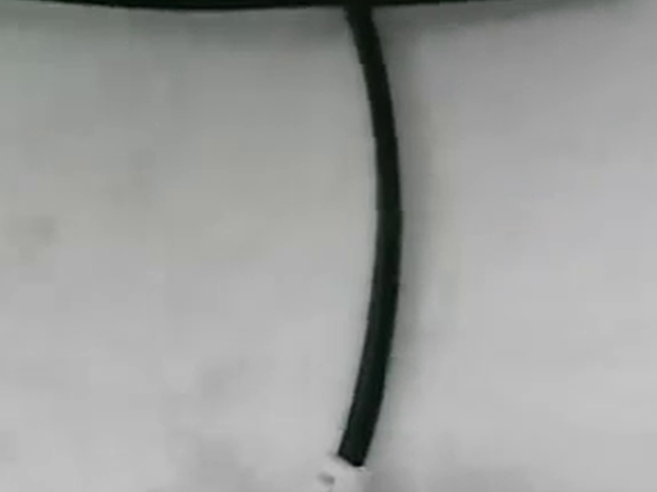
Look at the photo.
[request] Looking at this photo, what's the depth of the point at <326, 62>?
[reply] ~139 millimeters
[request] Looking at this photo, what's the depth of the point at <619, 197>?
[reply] ~136 millimeters
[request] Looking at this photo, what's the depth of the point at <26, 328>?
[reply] ~157 millimeters
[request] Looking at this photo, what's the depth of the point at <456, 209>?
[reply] ~141 millimeters
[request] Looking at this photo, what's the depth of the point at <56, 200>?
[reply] ~150 millimeters
